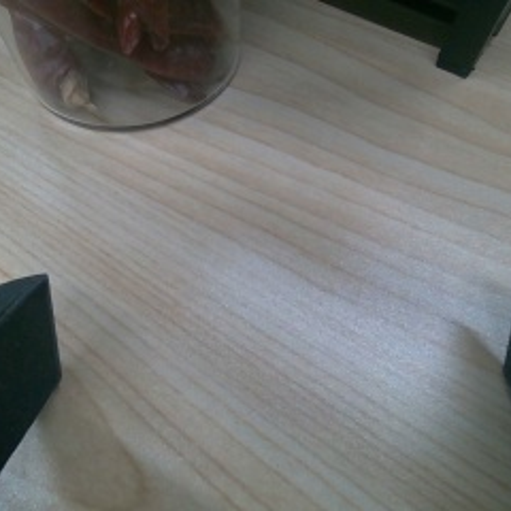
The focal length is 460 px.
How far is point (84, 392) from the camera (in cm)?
9.4
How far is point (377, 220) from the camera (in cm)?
11.2
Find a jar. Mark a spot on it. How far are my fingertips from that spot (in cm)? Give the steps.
Where the fingertips would meet: pixel (272, 282), depth ≈ 11.2 cm
Jar: pixel (128, 62), depth ≈ 10.9 cm
Forward = object depth − fingertip depth = 10.9 − 11.2 = -0.3 cm
Right of the fingertips ≈ -3.4 cm
Down from the fingertips ≈ -5.2 cm
Total distance = √(forward² + right² + down²) = √((-0.3)² + (-3.4)² + (-5.2)²) = 6.2 cm
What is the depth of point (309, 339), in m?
0.099
